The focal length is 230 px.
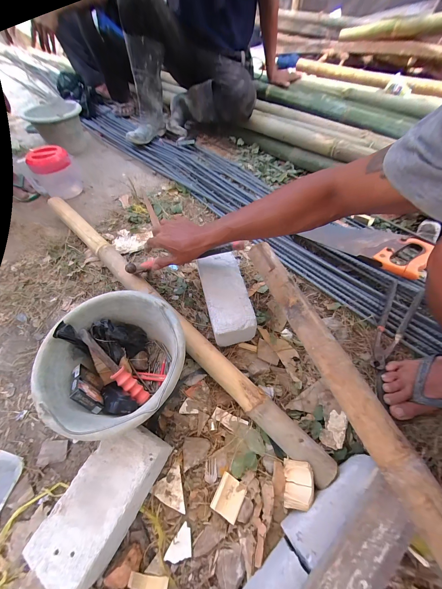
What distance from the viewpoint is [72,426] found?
0.34m

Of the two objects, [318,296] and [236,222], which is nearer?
[236,222]

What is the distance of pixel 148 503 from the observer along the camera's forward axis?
1.385 feet

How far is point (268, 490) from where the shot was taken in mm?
409

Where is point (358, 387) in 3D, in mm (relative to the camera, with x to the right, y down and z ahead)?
(227, 154, 377)

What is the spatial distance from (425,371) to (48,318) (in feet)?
2.97

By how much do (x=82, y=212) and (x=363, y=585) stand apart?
1.11m

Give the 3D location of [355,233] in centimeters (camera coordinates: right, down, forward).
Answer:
(38.8, -17.6, 66.2)

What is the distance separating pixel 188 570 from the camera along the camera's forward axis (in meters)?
0.37

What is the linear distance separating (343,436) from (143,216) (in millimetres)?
842

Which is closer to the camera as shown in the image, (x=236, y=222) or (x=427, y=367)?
(x=236, y=222)

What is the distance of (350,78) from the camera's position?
112.5 cm

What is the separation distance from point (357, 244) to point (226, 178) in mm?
576

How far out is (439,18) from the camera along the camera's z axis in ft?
3.34

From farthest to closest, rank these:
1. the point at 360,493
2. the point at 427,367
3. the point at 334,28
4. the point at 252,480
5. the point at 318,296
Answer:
the point at 334,28 → the point at 318,296 → the point at 427,367 → the point at 252,480 → the point at 360,493

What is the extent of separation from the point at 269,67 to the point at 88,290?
1674 mm

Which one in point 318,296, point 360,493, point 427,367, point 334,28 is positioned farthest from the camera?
point 334,28

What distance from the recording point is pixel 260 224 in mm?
415

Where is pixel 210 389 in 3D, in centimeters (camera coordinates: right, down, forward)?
(-2.5, 21.9, 52.8)

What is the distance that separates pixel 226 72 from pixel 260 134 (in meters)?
0.26

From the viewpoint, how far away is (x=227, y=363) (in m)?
0.51

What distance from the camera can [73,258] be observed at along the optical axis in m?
0.72

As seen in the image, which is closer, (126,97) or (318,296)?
(318,296)
